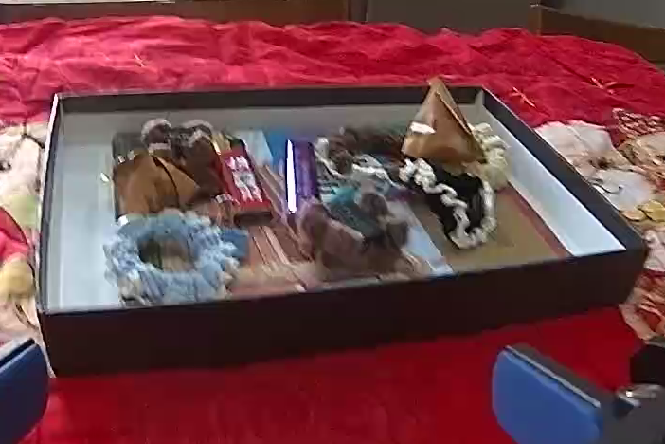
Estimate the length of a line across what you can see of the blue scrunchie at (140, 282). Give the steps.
Real span ≈ 6.5 cm
Edge pixels: (108, 266), (233, 248)
Span in the image = √((233 − 108)² + (266 − 248)²) = 126 px
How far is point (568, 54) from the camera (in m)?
0.725
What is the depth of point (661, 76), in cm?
70.3
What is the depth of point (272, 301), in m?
0.303
